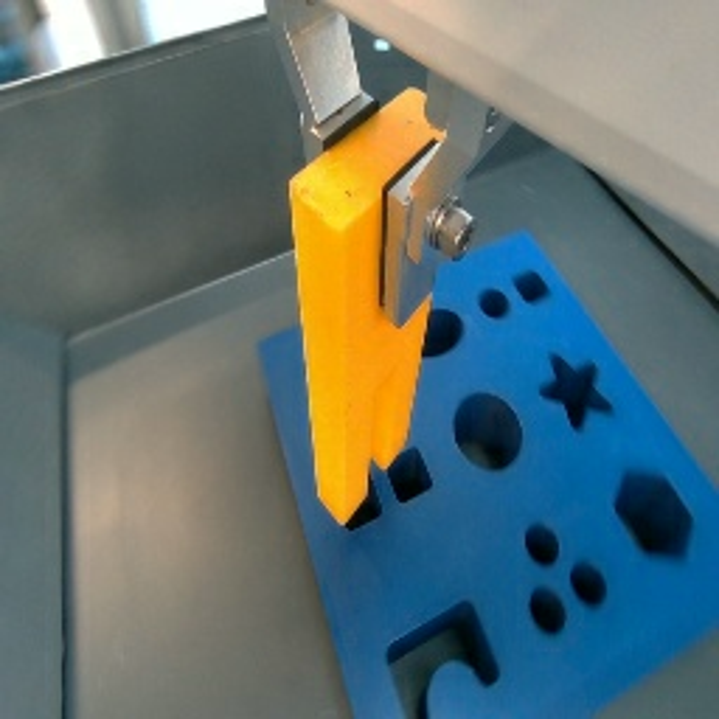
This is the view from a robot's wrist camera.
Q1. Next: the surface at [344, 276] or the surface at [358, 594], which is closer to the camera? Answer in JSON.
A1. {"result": "surface at [344, 276]"}

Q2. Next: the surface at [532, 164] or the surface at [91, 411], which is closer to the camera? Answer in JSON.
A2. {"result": "surface at [91, 411]"}

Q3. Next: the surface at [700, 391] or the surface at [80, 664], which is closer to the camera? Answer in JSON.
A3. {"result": "surface at [80, 664]"}

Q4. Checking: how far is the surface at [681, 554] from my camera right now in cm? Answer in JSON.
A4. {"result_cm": 24.1}

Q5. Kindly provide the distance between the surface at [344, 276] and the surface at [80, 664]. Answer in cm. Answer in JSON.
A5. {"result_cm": 26.5}

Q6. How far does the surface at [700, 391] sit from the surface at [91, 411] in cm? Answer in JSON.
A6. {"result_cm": 48.3}

